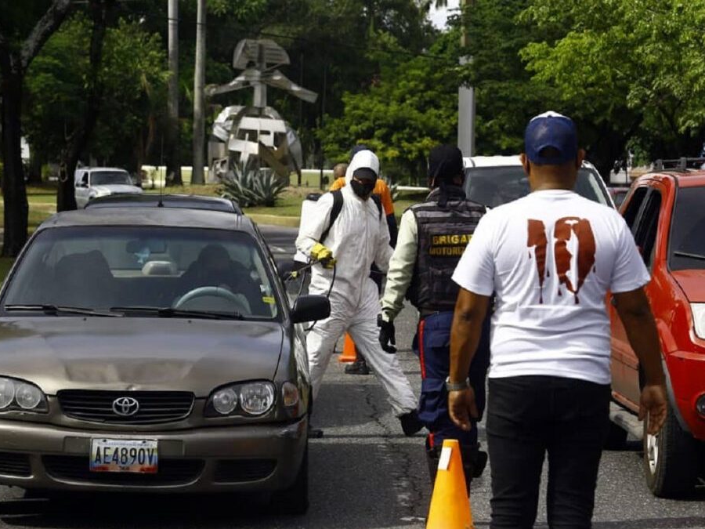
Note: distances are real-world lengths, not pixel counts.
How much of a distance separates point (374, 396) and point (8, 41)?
48.7 feet

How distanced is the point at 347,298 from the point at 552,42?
30593mm

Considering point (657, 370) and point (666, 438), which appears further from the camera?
point (666, 438)

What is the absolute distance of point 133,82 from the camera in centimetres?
6012

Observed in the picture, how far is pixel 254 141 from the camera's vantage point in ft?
182

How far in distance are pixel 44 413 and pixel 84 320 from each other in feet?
2.90

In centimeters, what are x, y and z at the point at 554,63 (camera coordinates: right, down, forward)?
(442, -439, 3387)

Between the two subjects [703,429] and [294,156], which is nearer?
[703,429]

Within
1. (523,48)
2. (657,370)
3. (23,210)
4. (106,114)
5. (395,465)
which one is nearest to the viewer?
(657,370)

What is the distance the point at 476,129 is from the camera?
167 ft

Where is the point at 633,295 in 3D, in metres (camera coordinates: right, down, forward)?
(0.88, 0.10, 4.82)

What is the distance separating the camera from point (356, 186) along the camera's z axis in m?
9.52

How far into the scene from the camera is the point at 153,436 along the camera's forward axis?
6748mm

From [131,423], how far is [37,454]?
0.43 meters

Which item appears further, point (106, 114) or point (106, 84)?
point (106, 114)

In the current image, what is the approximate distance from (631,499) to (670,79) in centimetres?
1790

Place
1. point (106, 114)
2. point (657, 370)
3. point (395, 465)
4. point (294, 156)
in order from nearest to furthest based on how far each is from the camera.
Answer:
point (657, 370), point (395, 465), point (294, 156), point (106, 114)

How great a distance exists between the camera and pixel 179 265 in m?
8.20

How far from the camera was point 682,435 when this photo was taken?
7.51 meters

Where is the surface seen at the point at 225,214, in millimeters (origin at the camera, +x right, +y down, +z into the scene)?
(-735, -290, 8914)

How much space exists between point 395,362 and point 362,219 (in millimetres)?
1057

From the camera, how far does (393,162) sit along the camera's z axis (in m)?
62.9

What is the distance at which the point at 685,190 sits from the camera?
863 cm
